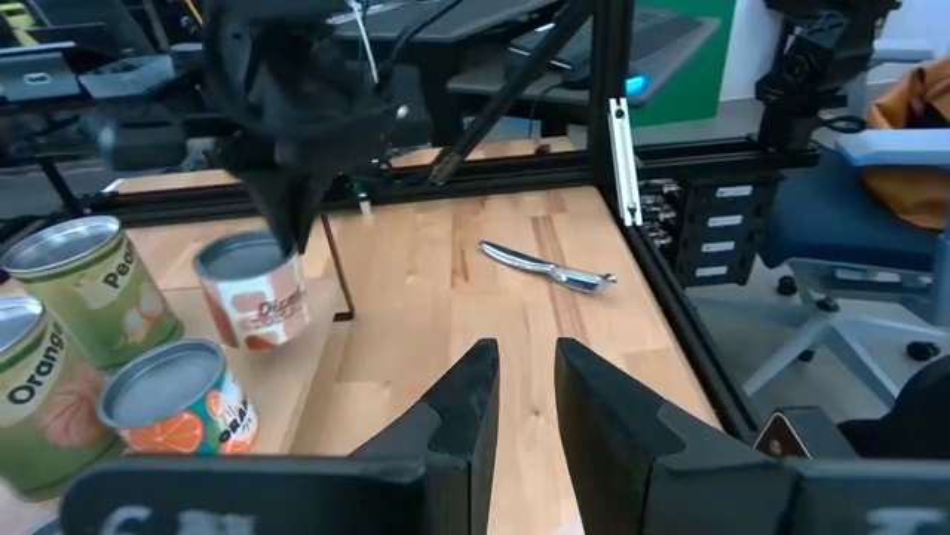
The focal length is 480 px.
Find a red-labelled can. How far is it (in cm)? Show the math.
Pixel: (253, 275)
Edges: (237, 235), (275, 345)
Size in the image = sqrt((275 - 237)**2 + (345 - 235)**2) = 116 px
Actual size ~ 7.9 cm
Depth = focal length * actual size / size in the image = 480 * 7.9 / 116 = 32.7 cm
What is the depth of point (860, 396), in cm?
129.1
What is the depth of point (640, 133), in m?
3.128
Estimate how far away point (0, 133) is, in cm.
287.2
